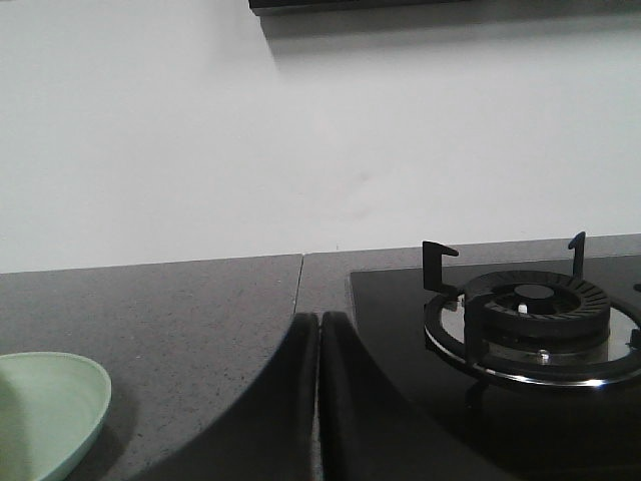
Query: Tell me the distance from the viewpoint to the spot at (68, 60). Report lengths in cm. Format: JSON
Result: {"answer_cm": 62.9}
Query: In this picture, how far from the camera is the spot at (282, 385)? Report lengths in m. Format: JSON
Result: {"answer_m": 0.083}
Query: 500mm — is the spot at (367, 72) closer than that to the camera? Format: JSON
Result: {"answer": false}
